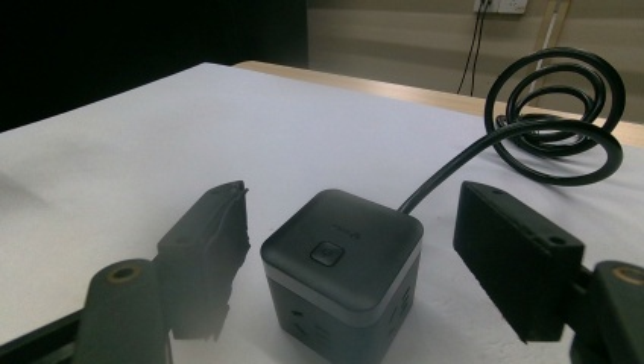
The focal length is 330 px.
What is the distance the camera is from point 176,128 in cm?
39.2

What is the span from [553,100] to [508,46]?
0.28 meters

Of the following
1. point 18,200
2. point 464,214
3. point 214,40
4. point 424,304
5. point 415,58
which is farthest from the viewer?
point 415,58

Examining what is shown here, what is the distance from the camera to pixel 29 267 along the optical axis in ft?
0.75

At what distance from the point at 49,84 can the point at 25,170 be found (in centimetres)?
44.3

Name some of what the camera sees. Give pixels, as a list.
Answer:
- coiled cable [555, 114]

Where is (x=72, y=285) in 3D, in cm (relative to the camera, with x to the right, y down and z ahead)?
(-16.1, 6.8, 21.2)

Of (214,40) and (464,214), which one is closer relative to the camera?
(464,214)

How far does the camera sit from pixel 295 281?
0.14 metres

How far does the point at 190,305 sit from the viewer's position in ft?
0.24

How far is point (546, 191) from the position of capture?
0.25 m

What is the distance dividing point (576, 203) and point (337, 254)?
199mm

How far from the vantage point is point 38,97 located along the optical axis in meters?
0.65

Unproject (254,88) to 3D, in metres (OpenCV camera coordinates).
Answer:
(-0.096, -0.134, 0.475)

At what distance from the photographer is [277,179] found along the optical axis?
29.0 cm

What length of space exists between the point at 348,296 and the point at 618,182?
0.836 ft

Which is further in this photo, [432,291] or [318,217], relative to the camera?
[432,291]

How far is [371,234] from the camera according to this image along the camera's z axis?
149 millimetres
